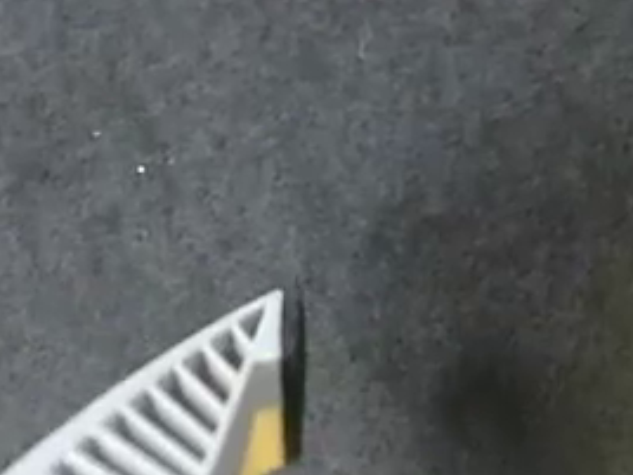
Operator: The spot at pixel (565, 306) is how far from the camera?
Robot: 0.139 m
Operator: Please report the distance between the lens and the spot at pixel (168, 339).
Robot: 0.156 m
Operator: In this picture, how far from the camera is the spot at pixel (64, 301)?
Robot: 0.162 m
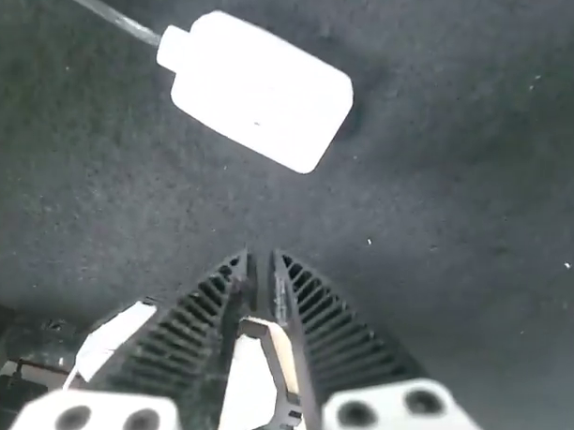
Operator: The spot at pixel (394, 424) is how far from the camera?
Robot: 0.072 m
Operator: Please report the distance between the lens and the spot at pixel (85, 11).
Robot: 0.135 m
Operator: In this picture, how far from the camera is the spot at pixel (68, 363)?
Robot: 0.247 m
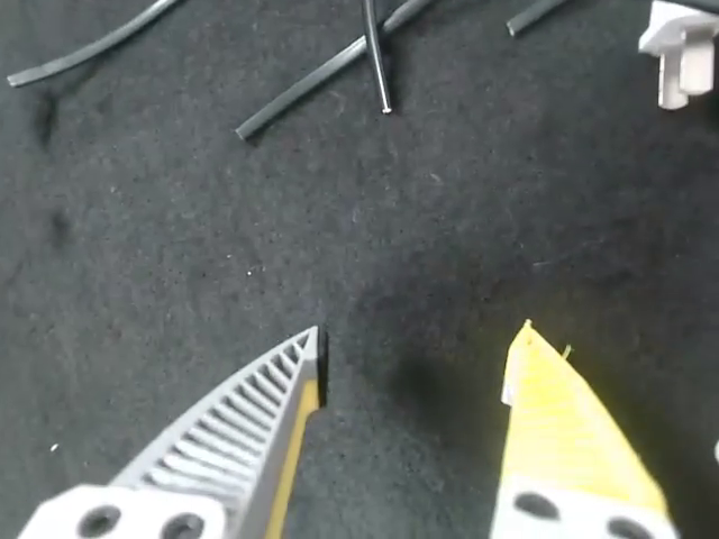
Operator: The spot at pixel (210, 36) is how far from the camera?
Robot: 0.174 m
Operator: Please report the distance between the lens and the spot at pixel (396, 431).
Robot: 0.141 m
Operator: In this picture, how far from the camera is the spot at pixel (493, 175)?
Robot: 0.142 m
